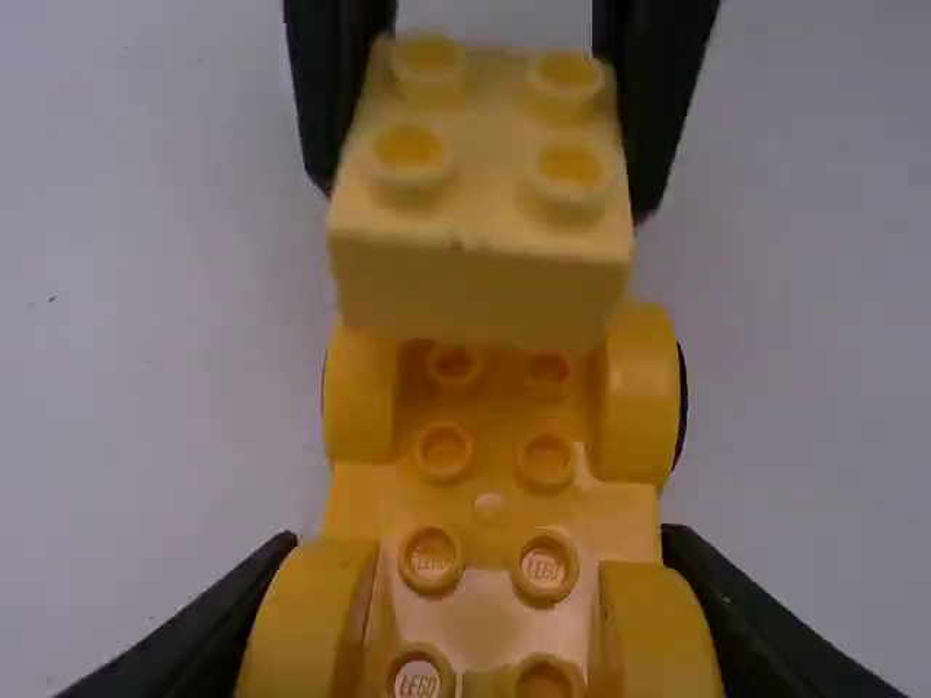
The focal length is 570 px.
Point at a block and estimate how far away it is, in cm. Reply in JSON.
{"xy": [480, 226], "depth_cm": 5.6}
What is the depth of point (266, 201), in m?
0.15
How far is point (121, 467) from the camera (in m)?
0.11
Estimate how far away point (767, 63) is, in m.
0.20
